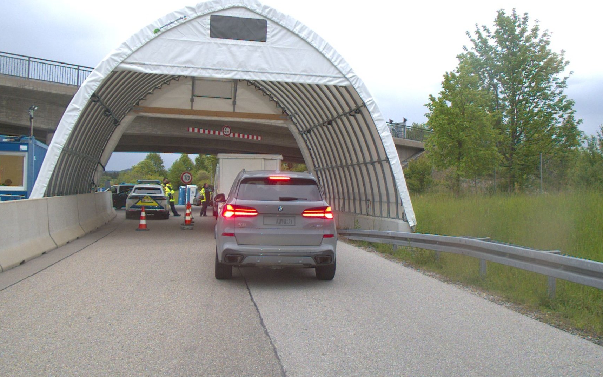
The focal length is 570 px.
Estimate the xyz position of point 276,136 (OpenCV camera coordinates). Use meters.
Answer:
(-1.87, -3.69, 41.90)

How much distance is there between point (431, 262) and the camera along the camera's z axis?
11858 millimetres

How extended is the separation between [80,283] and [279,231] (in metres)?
3.18

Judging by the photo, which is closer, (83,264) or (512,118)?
(83,264)

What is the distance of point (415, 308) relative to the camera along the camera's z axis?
7.33 metres

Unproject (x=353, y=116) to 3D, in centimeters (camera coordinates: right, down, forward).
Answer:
(179, -235, 1938)

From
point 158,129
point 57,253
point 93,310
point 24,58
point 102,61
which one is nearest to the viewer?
point 93,310

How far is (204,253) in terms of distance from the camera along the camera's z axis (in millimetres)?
12665

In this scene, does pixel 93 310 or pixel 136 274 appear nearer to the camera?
pixel 93 310

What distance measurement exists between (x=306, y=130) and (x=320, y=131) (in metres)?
1.87

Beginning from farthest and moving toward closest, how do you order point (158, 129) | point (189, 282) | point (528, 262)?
point (158, 129)
point (189, 282)
point (528, 262)

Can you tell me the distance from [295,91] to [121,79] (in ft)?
23.3

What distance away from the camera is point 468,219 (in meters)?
15.6

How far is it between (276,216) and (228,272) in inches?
50.0

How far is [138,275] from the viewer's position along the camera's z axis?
9.48 meters

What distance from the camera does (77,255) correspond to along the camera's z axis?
40.1ft

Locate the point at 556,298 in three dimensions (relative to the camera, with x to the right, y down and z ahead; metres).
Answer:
(3.53, 1.45, 7.89)

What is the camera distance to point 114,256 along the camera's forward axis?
12.0 meters

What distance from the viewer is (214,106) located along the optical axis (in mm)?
25794

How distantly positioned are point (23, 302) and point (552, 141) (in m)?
30.7

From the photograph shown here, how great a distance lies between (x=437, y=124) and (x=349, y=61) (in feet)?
35.1

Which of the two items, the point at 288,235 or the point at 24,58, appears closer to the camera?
the point at 288,235

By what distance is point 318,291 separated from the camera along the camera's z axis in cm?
837
